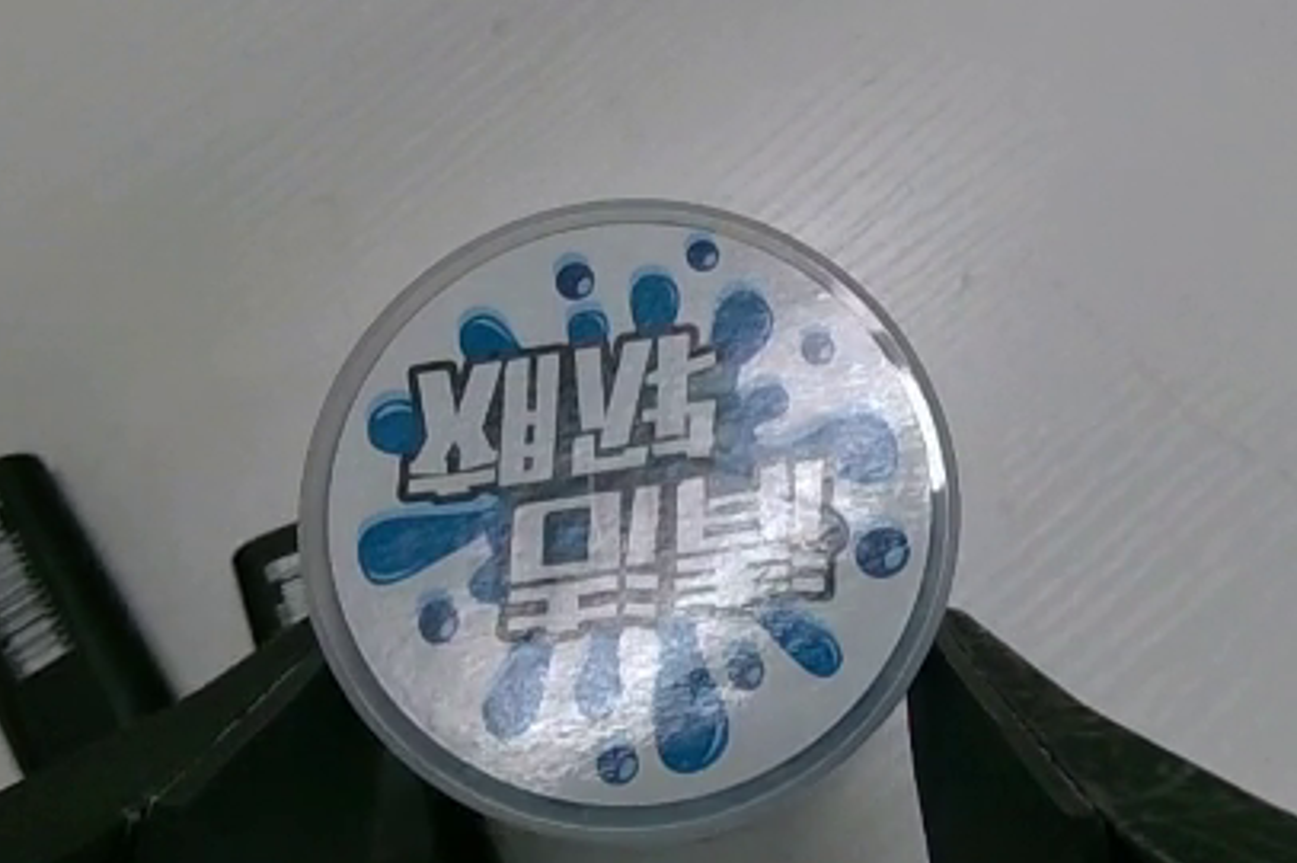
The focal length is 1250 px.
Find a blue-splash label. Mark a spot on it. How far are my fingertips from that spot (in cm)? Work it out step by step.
Where the fingertips would meet: pixel (649, 630), depth ≈ 14.9 cm
Blue-splash label: pixel (637, 461), depth ≈ 12.3 cm
Ahead = object depth − fingertip depth = 12.3 − 14.9 = -2.6 cm
Right of the fingertips ≈ 0.0 cm
Down from the fingertips ≈ -1.9 cm
Total distance = √(ahead² + right² + down²) = √((-2.6)² + 0.0² + (-1.9)²) = 3.2 cm
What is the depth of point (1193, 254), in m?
0.230
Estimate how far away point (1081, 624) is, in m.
0.215
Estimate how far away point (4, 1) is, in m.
0.243
